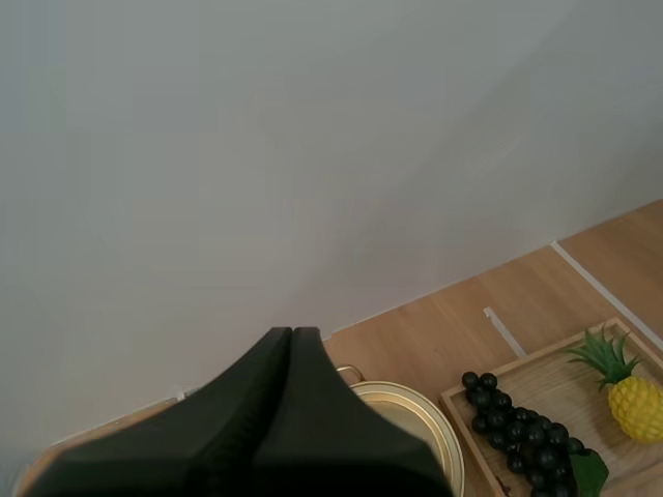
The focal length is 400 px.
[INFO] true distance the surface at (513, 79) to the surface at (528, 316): 33.8 cm
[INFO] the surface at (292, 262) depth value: 46.0 cm
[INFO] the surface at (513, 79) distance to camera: 38.7 cm
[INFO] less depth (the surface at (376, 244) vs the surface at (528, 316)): the surface at (376, 244)
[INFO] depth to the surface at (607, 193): 61.2 cm
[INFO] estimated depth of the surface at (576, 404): 47.9 cm
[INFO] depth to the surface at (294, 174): 37.2 cm
